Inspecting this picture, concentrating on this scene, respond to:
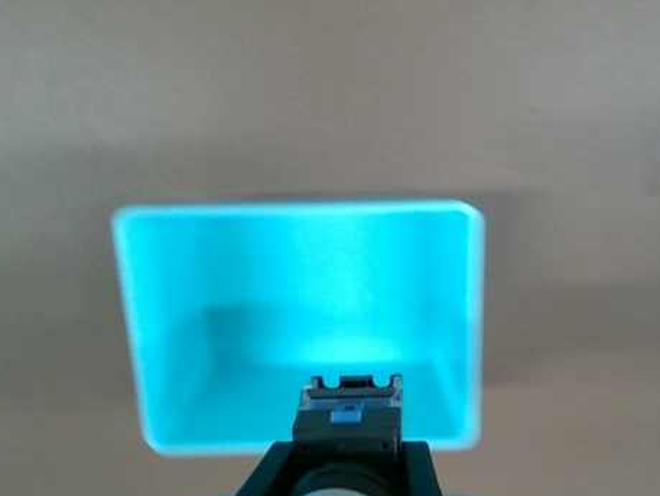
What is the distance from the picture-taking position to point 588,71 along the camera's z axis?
26.2cm

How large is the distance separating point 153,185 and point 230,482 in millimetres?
174

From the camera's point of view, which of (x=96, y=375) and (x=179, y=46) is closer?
(x=179, y=46)

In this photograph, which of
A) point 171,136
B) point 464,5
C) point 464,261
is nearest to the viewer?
point 464,261

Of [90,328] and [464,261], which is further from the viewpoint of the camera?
[90,328]

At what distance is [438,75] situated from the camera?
269mm

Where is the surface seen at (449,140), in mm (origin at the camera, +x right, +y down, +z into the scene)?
(60, -53, 275)

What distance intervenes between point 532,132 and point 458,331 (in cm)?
10.6

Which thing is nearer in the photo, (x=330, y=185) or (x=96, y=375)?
(x=330, y=185)

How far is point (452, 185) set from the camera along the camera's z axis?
280 millimetres

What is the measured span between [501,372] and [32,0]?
0.979 feet

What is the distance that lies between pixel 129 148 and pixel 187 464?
0.180m

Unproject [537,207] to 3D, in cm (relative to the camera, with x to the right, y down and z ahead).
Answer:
(10.7, -2.1, 27.9)

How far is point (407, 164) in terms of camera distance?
0.280 metres

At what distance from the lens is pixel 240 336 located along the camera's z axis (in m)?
0.306

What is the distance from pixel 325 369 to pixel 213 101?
0.150 m

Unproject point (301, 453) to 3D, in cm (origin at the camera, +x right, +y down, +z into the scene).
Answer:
(-0.7, 5.1, 14.0)

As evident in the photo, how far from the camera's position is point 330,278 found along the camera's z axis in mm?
296

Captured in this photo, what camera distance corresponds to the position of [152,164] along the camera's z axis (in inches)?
11.43

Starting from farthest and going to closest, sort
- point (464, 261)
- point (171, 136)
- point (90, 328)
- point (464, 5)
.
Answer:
1. point (90, 328)
2. point (171, 136)
3. point (464, 5)
4. point (464, 261)

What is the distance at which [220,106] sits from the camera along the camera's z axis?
0.922 ft

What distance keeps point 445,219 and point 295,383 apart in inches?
4.54

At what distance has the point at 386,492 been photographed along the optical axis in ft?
0.428
